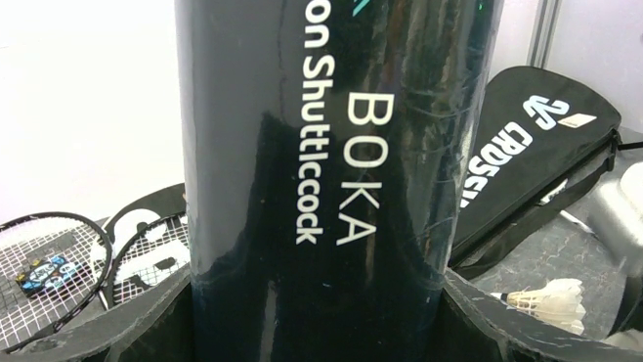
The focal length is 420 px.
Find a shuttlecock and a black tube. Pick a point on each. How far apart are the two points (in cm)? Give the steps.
Shuttlecock: pixel (550, 302), depth ≈ 36.0 cm
Black tube: pixel (332, 62), depth ≈ 6.8 cm
Difference in the image plane ≈ 22.1 cm
Depth difference = 36.0 - 6.8 = 29.2 cm
Distance = √(difference in the image plane² + depth difference²) = √(22.1² + 29.2²) = 36.6 cm
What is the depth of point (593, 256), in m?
0.47
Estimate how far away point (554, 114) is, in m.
0.74
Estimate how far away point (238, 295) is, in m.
0.09
